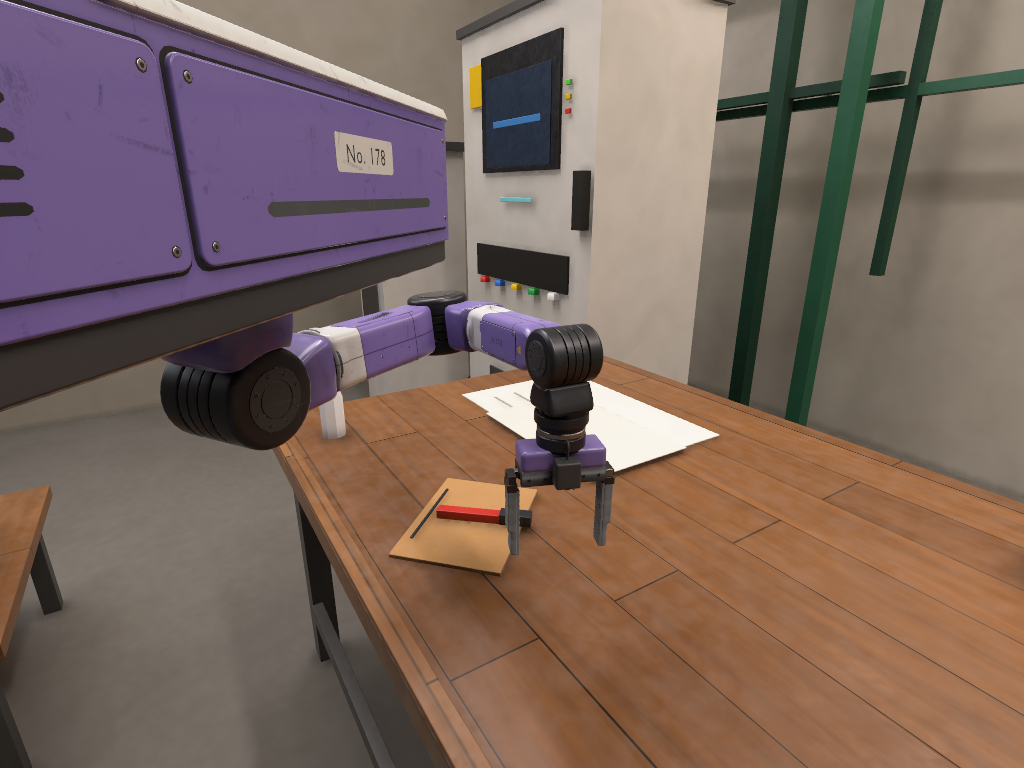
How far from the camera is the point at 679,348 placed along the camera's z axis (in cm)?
264.2

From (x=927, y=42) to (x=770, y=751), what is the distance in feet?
9.94

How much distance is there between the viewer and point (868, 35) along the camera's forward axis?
7.757 ft

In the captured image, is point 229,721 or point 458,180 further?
point 458,180

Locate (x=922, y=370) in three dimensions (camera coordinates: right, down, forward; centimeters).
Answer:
(216.9, -7.1, 295.7)

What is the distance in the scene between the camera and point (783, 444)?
138.8 cm

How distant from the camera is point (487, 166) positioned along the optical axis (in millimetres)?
2703

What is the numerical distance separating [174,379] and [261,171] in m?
0.41

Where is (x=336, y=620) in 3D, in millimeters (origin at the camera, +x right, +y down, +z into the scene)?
(-545, 734, 1737)

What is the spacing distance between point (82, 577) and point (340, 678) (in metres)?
1.43

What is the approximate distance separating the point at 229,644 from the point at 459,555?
1325mm

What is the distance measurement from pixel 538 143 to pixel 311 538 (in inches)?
69.23

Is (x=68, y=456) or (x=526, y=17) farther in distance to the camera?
(x=68, y=456)

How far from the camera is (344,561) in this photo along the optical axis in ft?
3.04

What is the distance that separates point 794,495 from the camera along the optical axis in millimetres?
1154

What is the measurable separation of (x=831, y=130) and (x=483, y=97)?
6.521 ft

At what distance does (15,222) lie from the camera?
17.9 cm

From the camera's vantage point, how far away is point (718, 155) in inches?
148.27

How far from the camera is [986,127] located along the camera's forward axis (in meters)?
2.57

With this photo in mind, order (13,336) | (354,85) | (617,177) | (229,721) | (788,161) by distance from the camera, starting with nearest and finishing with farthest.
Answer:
(13,336)
(354,85)
(229,721)
(617,177)
(788,161)

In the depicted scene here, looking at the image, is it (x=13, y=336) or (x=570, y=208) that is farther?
(x=570, y=208)

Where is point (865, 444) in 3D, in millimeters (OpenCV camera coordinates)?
(2061, 353, 3263)

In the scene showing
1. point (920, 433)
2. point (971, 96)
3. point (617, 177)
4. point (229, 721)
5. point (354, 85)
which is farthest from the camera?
point (920, 433)
